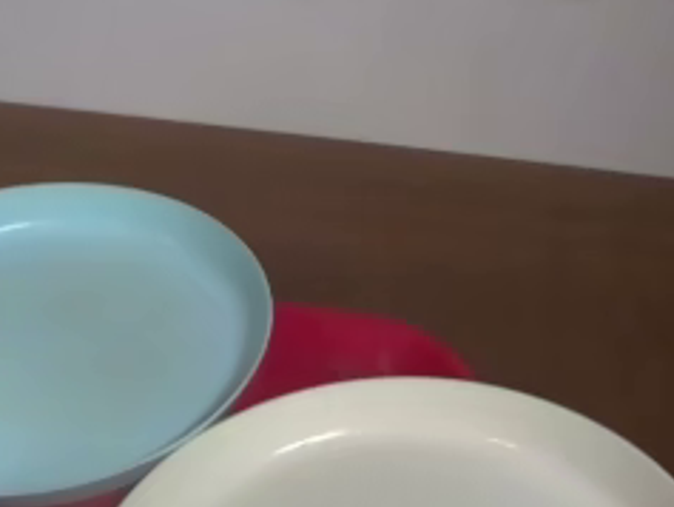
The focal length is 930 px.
Q: Where along the depth axis is point (373, 428), counting from the camera? No need to be exact.
A: about 0.33 meters
Q: what is distance of point (228, 477) to the camera
No need to be exact.
A: about 0.31 meters
Q: Tell me: point (365, 223) or point (38, 232), which is nearer the camera?
A: point (38, 232)
Q: What's the distance to point (209, 232) from the camera position? No need to be exact.
A: about 0.42 meters
Q: Judging from the image, how far is point (209, 232) from point (373, 428)? No need to be exact.
A: about 0.13 meters
Q: Is point (280, 246) in excess of 0.26 meters from the lens? Answer yes or no.
A: yes
Q: Need depth of point (470, 314) from the camera. No need to be exact.
A: about 0.45 meters
